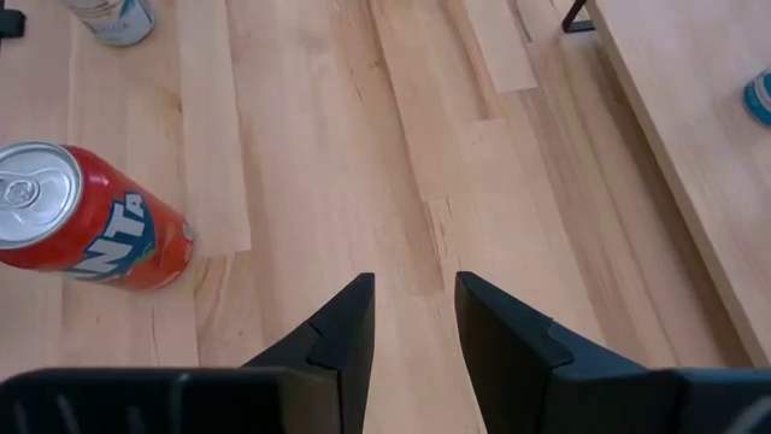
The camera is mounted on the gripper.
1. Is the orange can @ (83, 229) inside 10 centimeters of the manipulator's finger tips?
No.
